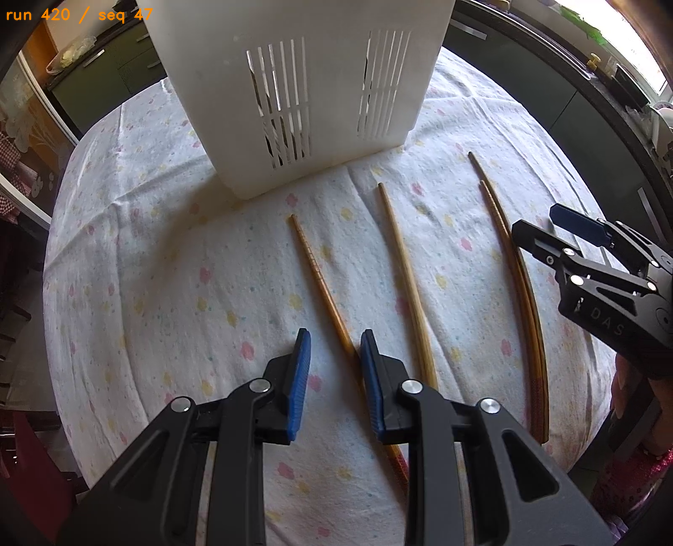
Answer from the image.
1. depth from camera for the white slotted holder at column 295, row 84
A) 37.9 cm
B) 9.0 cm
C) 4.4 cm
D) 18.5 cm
B
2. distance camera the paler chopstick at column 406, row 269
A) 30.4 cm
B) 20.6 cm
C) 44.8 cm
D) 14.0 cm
D
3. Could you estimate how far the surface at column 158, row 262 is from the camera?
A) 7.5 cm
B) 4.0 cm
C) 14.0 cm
C
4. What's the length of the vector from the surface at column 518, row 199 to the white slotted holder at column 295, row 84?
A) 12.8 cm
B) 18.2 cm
B
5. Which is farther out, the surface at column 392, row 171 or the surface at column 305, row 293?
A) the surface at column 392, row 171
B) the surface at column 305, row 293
A
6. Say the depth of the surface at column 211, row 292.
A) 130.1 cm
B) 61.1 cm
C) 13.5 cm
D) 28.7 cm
C
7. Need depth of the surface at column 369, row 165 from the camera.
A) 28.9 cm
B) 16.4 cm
B
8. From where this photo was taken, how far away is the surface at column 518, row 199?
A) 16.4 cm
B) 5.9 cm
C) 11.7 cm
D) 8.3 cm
A
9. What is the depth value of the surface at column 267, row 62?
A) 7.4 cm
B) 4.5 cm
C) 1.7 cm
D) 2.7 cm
A
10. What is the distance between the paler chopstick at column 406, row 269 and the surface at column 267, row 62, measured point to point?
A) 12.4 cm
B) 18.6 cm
A
